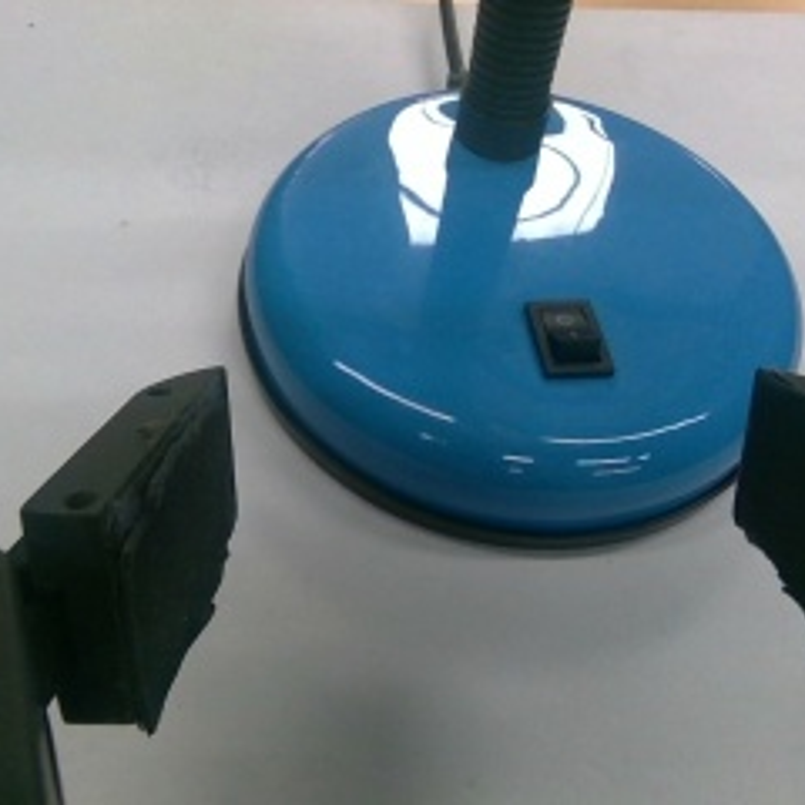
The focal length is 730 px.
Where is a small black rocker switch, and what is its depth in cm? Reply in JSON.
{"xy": [571, 337], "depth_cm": 15.7}
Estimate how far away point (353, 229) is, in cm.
17.5
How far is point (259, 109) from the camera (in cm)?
24.5
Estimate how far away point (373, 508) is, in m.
0.16
